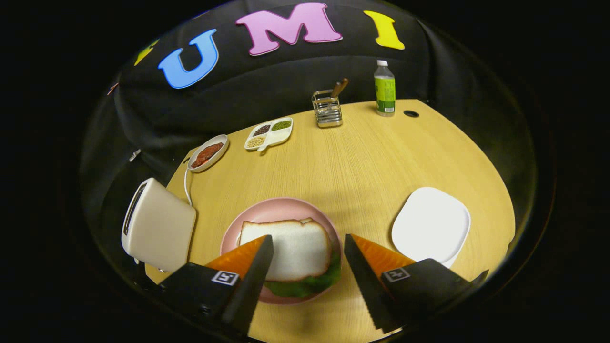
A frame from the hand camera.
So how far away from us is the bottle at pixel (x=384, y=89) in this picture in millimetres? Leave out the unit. 344
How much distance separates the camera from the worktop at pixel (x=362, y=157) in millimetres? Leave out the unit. 329
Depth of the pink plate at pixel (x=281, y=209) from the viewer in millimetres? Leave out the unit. 270
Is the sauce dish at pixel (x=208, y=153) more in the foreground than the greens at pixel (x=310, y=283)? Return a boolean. false
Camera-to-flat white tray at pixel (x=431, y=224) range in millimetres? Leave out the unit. 180
